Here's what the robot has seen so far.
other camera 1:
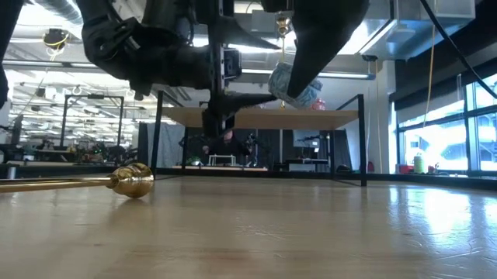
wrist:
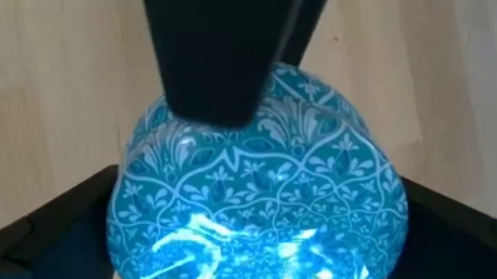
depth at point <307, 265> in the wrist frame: 0.08 m.
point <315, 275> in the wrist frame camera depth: 0.08 m.
